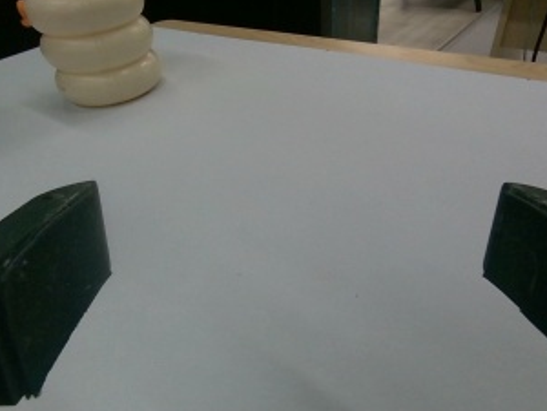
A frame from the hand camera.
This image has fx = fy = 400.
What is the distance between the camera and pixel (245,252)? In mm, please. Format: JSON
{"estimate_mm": 212}
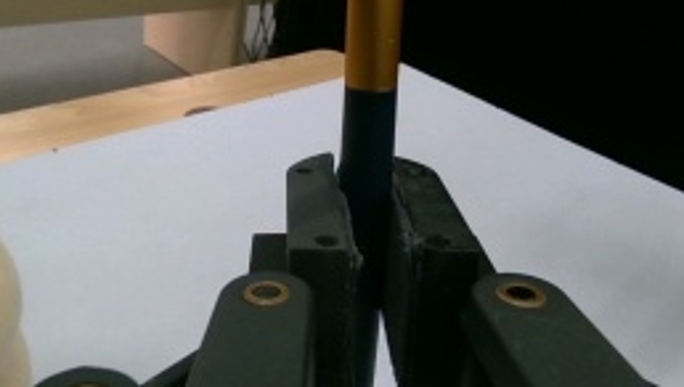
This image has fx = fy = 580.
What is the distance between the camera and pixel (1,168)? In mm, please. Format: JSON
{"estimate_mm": 346}
